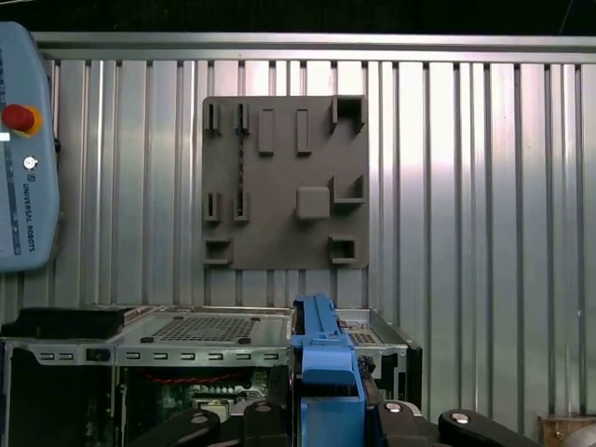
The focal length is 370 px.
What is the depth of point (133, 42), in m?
0.47
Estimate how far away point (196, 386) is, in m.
0.44
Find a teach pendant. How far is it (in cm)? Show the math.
Position in the image: (23, 150)
Opposite edges: (29, 33), (29, 269)
Apparent size = 269 - 33 = 236 px
True size ~ 27.9 cm
Distance from the camera = focal length * true size / apparent size = 370 * 27.9 / 236 = 43.7 cm
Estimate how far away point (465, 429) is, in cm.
10.1
